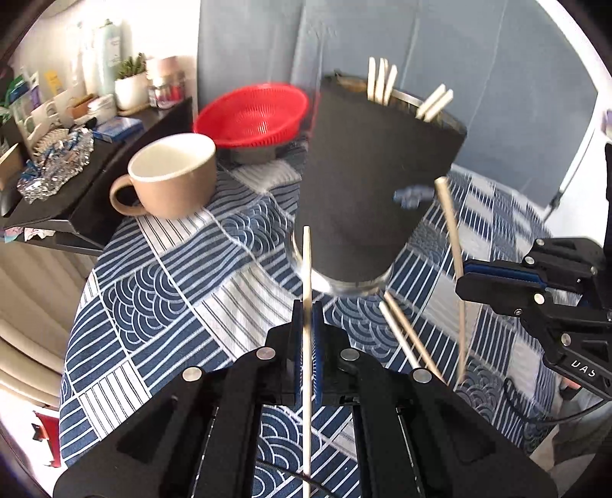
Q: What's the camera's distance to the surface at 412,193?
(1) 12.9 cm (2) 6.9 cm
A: (1)
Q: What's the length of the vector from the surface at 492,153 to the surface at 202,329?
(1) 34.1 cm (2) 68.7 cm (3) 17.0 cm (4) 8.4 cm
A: (2)
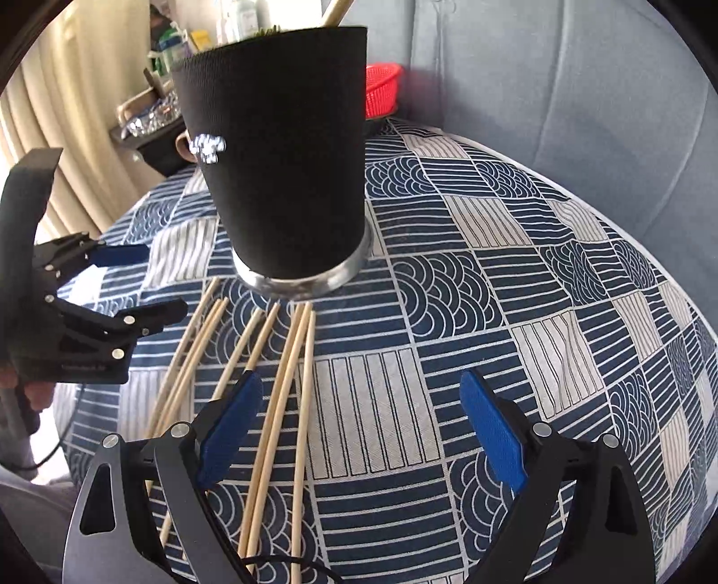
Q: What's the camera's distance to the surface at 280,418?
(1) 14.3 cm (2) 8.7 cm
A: (1)
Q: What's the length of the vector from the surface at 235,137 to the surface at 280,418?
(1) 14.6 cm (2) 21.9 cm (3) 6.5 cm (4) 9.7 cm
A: (1)
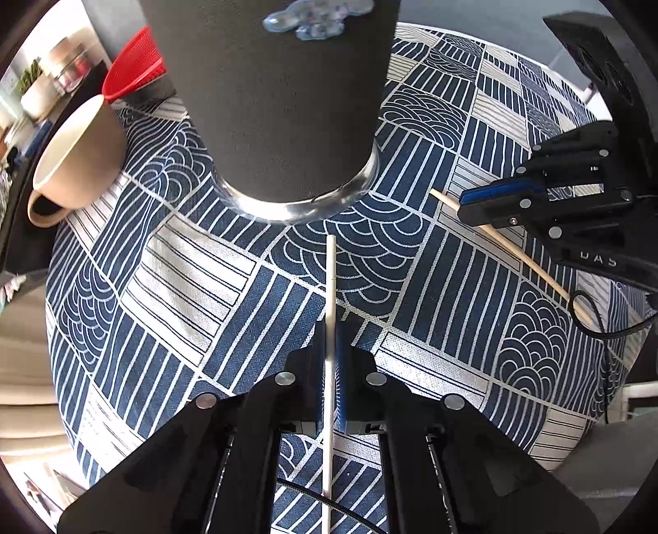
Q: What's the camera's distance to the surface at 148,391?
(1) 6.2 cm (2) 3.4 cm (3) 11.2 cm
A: (3)
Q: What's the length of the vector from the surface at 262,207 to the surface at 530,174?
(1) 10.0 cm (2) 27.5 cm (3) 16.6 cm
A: (3)
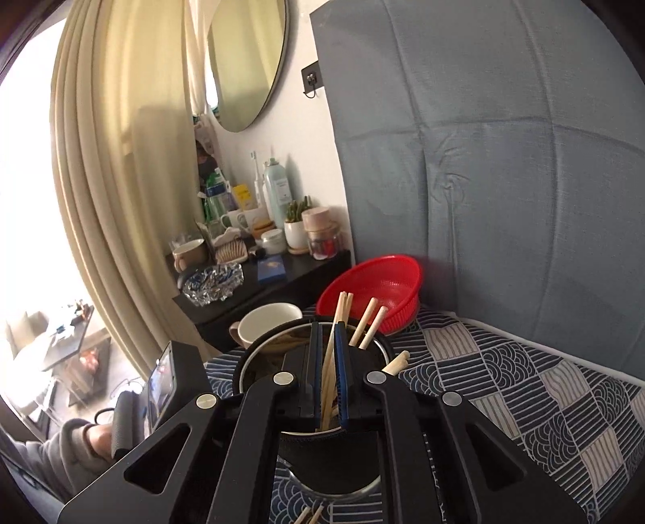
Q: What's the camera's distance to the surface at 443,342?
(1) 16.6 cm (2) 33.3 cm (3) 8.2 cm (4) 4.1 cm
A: (2)
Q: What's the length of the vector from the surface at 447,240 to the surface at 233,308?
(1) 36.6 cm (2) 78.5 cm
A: (1)
